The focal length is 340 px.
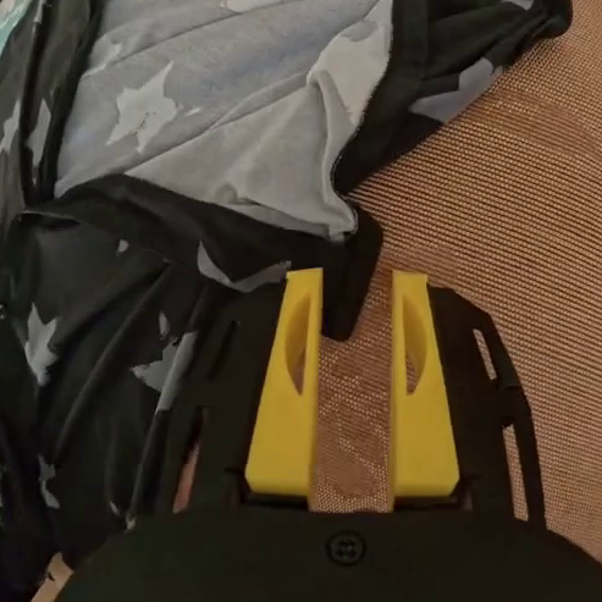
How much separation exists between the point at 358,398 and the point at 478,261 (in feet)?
0.302

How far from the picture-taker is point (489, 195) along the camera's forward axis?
5.55 inches

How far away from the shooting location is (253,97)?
0.171m

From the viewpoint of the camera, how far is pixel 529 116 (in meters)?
0.128

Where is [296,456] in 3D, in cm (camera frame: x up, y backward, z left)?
(-3.2, -6.7, 0.2)

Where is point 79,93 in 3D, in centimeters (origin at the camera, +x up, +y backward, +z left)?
(16.5, -22.1, 18.8)

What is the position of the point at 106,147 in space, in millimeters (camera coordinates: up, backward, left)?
(107, -214, 143)

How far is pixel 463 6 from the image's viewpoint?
0.124m

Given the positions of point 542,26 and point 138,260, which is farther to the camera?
point 138,260

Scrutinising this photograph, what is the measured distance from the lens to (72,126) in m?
0.226

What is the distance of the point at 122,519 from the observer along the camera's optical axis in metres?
0.255

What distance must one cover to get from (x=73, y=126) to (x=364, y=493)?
337mm

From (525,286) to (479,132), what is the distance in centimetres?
7.8

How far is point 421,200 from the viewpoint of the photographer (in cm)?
15.3

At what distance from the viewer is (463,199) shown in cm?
14.6

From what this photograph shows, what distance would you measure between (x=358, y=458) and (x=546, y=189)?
0.560ft

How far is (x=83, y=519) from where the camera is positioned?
0.900 feet

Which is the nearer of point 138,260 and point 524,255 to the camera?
point 524,255

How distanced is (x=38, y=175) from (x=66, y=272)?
9.0 centimetres

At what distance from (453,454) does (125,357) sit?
0.226 meters

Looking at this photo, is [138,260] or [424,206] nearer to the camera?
[424,206]
